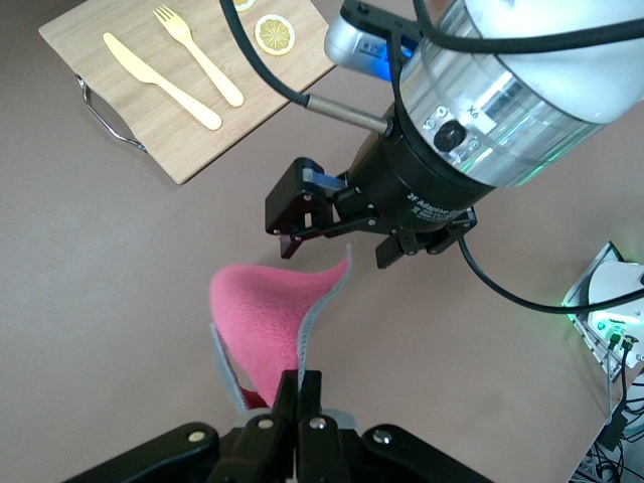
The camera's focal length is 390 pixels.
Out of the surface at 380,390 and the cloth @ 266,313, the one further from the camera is the surface at 380,390.
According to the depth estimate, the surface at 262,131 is 57.9 centimeters from the camera.
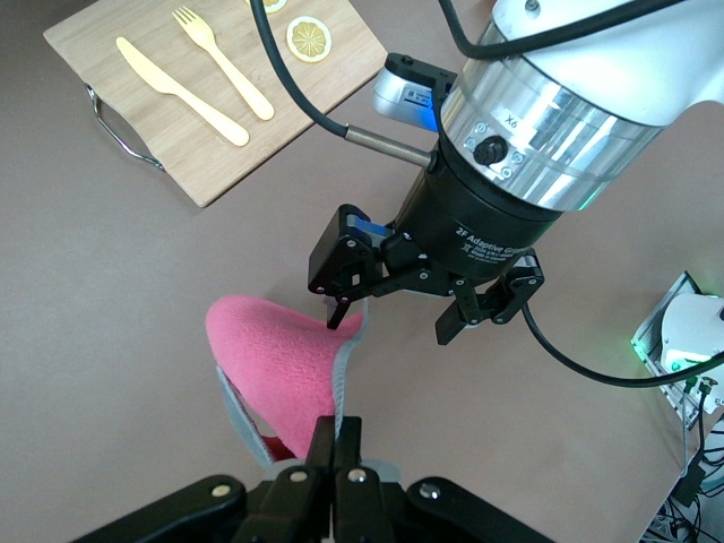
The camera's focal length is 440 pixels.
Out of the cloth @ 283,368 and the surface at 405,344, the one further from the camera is the surface at 405,344.
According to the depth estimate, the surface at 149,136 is 50.9 centimeters from the camera.
